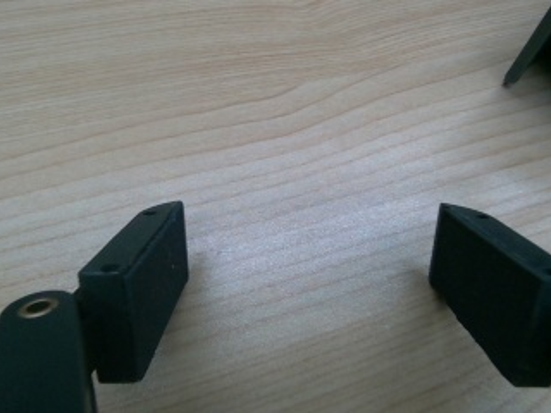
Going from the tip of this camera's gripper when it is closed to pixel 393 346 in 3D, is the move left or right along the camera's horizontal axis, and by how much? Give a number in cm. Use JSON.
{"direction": "right", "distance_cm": 2.3}

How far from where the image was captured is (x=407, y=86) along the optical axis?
145 millimetres

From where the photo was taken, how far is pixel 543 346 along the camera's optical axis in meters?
0.062

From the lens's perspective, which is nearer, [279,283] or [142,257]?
[142,257]

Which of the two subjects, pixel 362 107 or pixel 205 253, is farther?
pixel 362 107

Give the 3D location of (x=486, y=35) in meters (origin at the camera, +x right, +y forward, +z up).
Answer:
(0.091, 0.161, 0.074)

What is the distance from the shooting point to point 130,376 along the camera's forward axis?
6.8cm

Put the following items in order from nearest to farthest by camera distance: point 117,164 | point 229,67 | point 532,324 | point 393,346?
point 532,324
point 393,346
point 117,164
point 229,67

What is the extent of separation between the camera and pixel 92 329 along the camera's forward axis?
0.215ft

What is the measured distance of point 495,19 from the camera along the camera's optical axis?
0.166m

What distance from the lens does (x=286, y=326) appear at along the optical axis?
10.2cm

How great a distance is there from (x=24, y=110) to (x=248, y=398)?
0.127 metres

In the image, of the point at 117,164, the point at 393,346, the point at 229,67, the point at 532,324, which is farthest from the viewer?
the point at 229,67

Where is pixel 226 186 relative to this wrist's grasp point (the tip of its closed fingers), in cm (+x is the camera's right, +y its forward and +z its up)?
(-2.5, 0.9, 1.4)

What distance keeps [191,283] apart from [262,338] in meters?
0.026

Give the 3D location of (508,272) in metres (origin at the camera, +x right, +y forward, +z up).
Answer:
(0.042, 0.066, -0.012)

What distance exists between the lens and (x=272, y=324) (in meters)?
0.103

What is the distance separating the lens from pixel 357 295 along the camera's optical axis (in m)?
0.107

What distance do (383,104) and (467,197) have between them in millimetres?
46

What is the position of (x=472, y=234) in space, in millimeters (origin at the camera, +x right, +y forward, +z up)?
(40, 76, -6)

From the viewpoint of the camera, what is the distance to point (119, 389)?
0.094 m

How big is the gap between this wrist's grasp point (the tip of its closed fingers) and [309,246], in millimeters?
5

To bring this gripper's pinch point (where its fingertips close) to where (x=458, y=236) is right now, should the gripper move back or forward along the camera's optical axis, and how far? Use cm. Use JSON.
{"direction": "back", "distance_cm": 3.3}

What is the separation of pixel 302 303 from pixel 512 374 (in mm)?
53

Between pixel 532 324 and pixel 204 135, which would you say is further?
pixel 204 135

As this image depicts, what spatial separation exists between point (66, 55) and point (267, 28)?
0.084 metres

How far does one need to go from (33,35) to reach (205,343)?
0.487ft
